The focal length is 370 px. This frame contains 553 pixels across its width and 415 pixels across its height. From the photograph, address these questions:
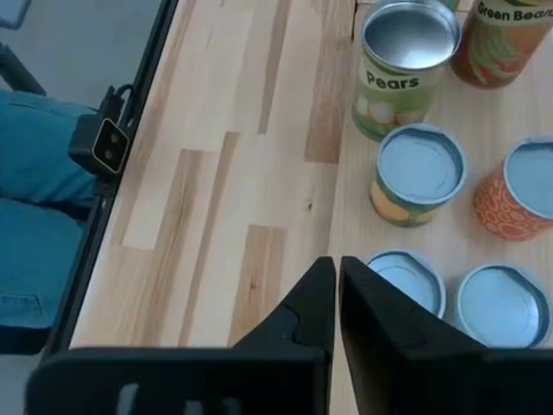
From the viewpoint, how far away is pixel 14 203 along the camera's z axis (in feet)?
2.187

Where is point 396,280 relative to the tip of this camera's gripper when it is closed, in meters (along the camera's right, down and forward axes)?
(0.071, 0.034, 0.163)

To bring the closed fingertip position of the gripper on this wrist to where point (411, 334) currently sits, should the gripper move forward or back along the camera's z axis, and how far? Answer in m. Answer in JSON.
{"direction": "back", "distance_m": 0.046}

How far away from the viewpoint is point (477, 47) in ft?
1.065

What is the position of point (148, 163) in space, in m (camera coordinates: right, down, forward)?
(-0.134, -0.046, 0.406)

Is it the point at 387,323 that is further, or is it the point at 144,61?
the point at 144,61

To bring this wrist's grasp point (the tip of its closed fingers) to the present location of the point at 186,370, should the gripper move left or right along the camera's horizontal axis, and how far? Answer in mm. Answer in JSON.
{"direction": "left", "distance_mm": 26}

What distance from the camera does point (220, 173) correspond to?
0.393m

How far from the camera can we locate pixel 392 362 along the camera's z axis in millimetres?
60

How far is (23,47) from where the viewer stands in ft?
5.020

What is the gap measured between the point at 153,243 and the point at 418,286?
24.6 centimetres

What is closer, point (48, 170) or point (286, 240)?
point (286, 240)

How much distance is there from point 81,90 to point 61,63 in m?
0.163

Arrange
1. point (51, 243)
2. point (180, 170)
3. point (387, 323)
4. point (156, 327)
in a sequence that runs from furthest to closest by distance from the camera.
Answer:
point (51, 243) → point (180, 170) → point (156, 327) → point (387, 323)

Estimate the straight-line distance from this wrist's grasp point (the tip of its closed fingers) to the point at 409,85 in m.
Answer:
0.208

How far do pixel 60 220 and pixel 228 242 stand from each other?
42.3 cm

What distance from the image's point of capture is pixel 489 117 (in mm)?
347

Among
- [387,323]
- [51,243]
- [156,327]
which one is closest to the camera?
[387,323]

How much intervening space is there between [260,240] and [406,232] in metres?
0.135

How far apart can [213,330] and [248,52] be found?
313 millimetres

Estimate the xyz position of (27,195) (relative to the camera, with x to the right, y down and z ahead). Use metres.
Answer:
(-0.431, -0.021, 0.681)

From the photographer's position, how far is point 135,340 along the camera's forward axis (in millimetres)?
340

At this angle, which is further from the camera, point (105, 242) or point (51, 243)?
point (51, 243)

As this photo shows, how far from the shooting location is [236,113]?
419mm

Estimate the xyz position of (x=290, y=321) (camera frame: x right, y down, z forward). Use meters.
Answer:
(0.003, 0.021, 0.068)

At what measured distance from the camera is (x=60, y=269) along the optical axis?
1.986ft
